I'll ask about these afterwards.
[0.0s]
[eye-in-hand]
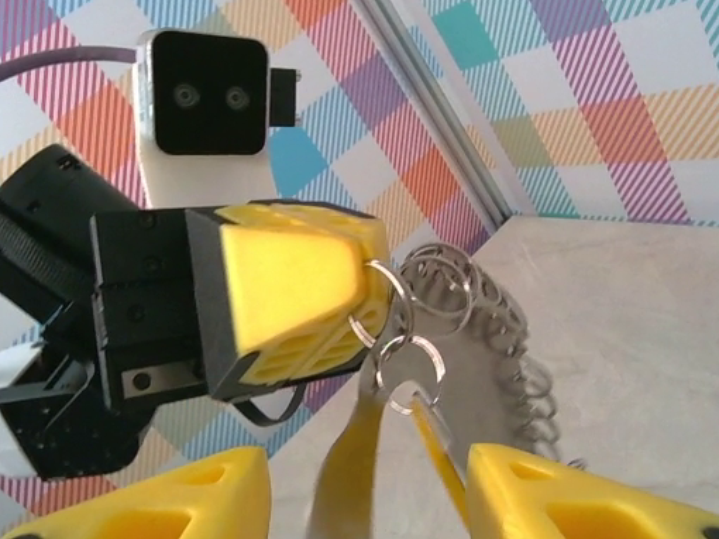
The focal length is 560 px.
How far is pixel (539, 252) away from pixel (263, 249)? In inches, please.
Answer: ~28.2 in
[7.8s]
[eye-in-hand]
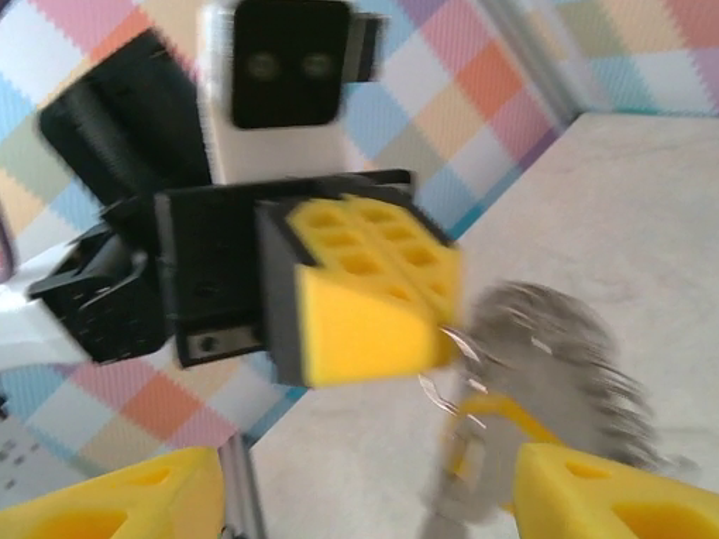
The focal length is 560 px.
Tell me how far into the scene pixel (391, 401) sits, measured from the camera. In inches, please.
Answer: ~26.3 in
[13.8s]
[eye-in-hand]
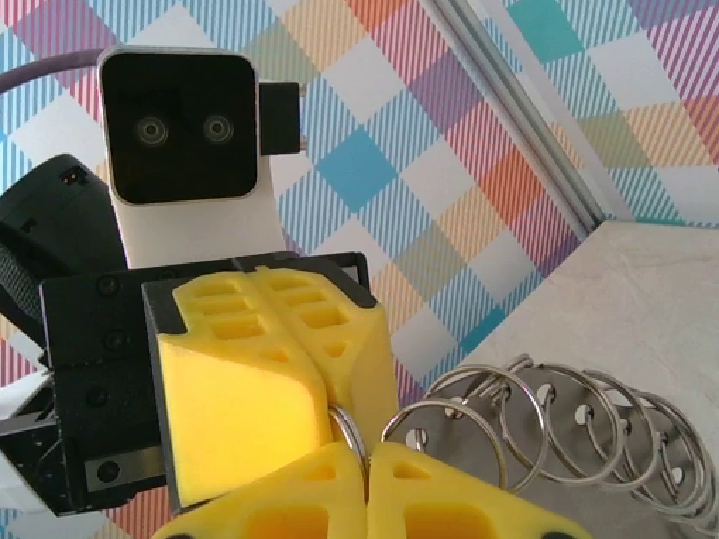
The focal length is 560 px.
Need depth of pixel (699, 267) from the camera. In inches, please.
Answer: ~24.6 in
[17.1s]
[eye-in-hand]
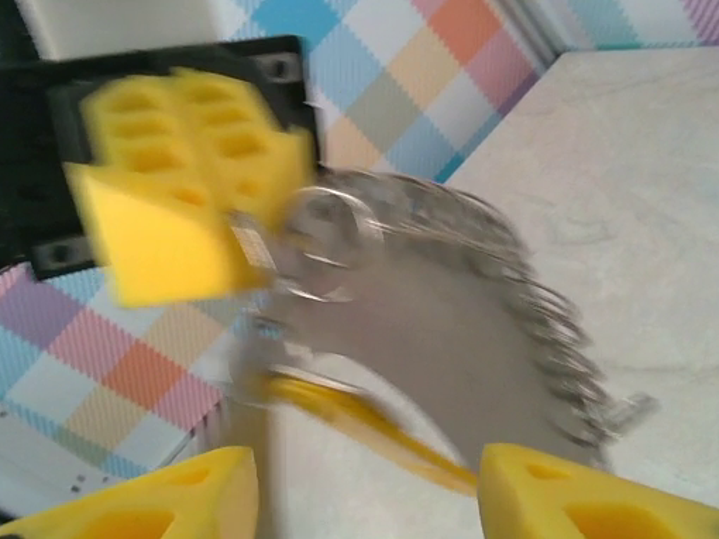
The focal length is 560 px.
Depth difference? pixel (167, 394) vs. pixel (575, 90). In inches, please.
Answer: ~5.4 in
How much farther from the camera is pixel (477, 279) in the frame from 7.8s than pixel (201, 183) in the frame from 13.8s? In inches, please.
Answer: 21.7 in
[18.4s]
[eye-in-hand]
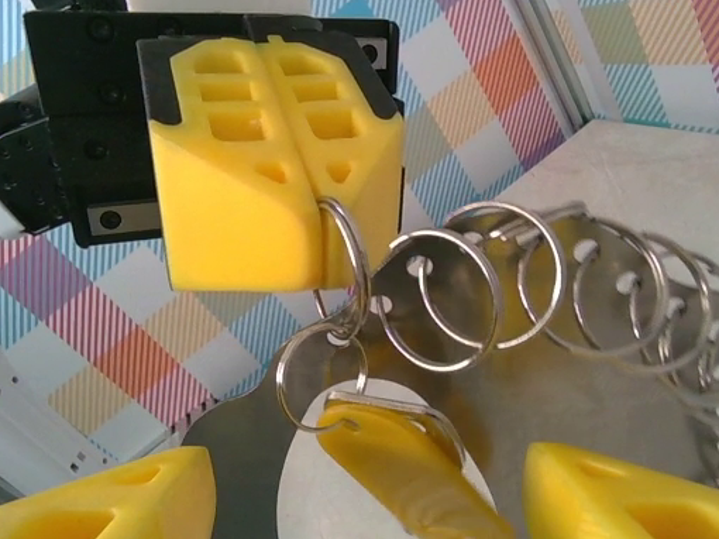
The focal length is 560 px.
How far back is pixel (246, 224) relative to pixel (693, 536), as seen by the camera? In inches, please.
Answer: ~1.0 in
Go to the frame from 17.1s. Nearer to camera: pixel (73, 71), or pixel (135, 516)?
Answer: pixel (135, 516)
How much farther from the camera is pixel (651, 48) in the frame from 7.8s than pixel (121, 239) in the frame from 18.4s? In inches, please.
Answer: 18.9 in
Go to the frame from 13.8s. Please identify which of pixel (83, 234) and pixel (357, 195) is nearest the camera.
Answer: pixel (83, 234)
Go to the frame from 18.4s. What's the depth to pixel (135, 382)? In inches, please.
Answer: ~31.9 in
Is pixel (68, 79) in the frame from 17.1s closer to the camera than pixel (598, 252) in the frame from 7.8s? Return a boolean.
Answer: true
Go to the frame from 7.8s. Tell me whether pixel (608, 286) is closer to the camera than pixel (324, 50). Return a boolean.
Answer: false
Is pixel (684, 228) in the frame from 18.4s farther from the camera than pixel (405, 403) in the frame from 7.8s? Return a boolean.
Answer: false
